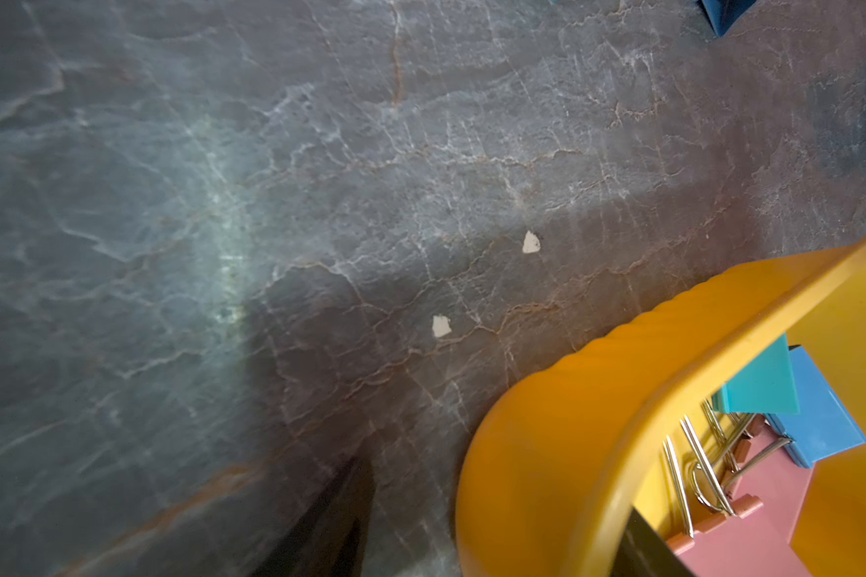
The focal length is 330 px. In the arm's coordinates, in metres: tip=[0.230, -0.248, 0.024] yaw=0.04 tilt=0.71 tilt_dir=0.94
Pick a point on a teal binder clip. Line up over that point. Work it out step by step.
Teal binder clip: pixel (760, 390)
Going straight down, the gripper lands at: (460, 461)
Offset right in the image ≈ 0.138 m
Offset up in the image ≈ 0.008 m
Image right, in the arm's axes = (cos(yaw), sin(yaw)) = (cos(0.04), sin(0.04)) = (0.999, 0.040)
Image up, in the arm's axes = (-sin(yaw), cos(yaw)) = (-0.040, 0.999)
Move = offset right × image right + offset up × image up = 0.138 × (0.999, 0.040) + 0.008 × (-0.040, 0.999) = (0.138, 0.014) m
New position = tip + move = (0.230, -0.248) + (0.138, 0.014) = (0.368, -0.234) m
Length of the move = √(0.138² + 0.014²) = 0.139 m
Lined up already (within 0.02 m)? 0.139 ≥ 0.02, so no
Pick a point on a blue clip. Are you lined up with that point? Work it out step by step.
Blue clip: pixel (823, 430)
Going straight down, the gripper lands at: (460, 461)
Offset right in the image ≈ 0.185 m
Offset up in the image ≈ -0.014 m, ignoring height (the point only appears above the landing spot because of the viewpoint)
Image right, in the arm's axes = (cos(yaw), sin(yaw)) = (cos(0.04), sin(0.04)) = (0.999, 0.040)
Image up, in the arm's axes = (-sin(yaw), cos(yaw)) = (-0.040, 0.999)
Move = offset right × image right + offset up × image up = 0.185 × (0.999, 0.040) + (-0.014) × (-0.040, 0.999) = (0.185, -0.007) m
New position = tip + move = (0.230, -0.248) + (0.185, -0.007) = (0.415, -0.255) m
Length of the move = √(0.185² + (-0.007)²) = 0.185 m
Lined up (within 0.02 m)? 0.185 ≥ 0.02, so no
